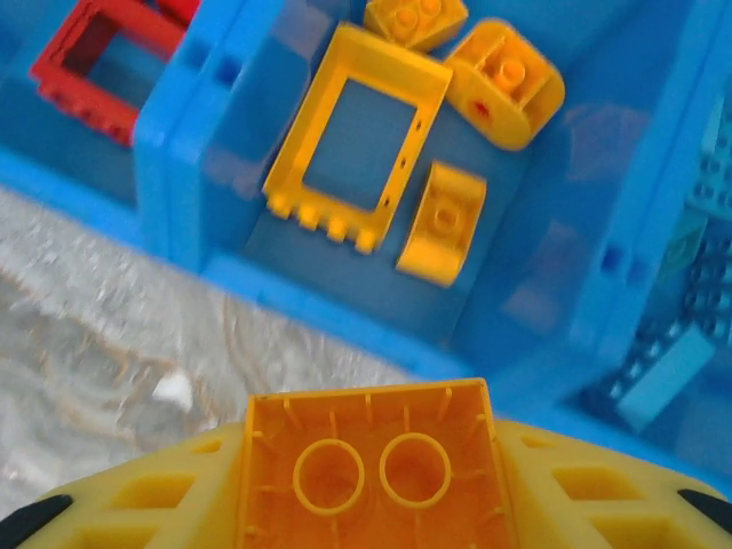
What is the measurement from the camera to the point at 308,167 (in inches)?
9.75

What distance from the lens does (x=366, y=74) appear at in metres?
0.248

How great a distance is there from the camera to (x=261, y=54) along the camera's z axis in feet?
0.483

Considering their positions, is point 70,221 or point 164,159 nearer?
point 164,159

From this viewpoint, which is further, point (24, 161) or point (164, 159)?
point (24, 161)

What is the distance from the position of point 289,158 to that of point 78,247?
0.403 ft

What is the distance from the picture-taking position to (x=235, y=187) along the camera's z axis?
182 millimetres

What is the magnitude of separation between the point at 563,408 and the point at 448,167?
142mm

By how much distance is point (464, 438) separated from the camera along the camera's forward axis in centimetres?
8.4

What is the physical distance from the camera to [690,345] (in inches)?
9.24

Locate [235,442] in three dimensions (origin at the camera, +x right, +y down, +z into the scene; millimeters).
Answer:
(-24, 31, 82)

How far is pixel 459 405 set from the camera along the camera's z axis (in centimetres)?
8.6

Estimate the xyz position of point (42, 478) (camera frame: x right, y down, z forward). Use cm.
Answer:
(-16.5, 10.4, 22.5)

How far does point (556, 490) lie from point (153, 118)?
14.2cm

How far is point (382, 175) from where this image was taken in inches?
9.91

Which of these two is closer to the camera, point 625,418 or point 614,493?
point 614,493

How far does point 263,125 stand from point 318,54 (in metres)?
0.061

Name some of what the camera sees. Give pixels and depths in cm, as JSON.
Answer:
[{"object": "orange brick", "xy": [368, 451], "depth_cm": 8.4}]
